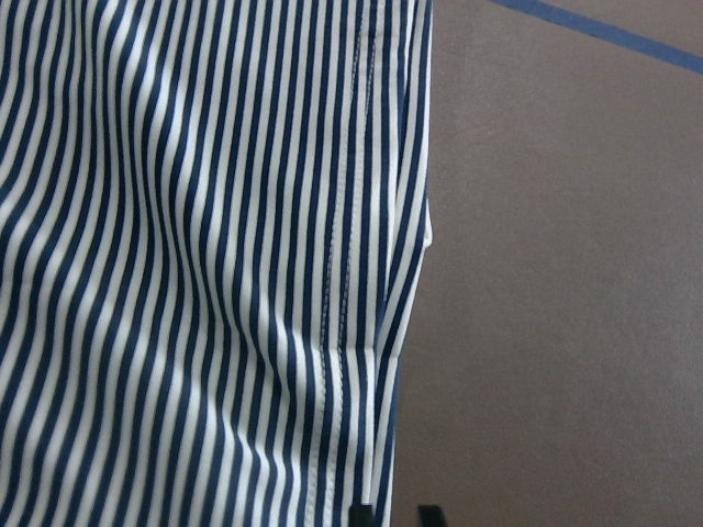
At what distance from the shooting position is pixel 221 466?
0.520 feet

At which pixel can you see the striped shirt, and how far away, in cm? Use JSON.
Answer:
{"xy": [197, 273], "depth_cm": 17.2}

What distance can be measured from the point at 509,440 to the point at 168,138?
0.164 meters

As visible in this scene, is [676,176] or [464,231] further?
[676,176]

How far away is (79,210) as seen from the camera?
0.576 feet

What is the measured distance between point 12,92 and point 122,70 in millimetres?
43

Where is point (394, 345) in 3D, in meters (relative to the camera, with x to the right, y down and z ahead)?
(0.015, 0.030, 0.184)

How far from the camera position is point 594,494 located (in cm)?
18.6

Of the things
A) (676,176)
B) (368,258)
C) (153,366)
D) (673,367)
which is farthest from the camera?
(676,176)

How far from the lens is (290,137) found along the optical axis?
0.638ft

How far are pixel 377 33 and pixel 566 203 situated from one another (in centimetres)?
10.8

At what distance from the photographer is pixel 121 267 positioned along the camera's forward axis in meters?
0.172

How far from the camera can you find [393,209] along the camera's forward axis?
0.192 metres

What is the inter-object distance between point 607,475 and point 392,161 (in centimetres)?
14.3

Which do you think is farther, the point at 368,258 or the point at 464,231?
the point at 464,231

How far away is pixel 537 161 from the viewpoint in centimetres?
22.1

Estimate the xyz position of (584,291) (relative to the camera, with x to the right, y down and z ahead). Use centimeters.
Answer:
(9.5, 1.2, 20.7)

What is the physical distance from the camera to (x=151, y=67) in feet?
0.612
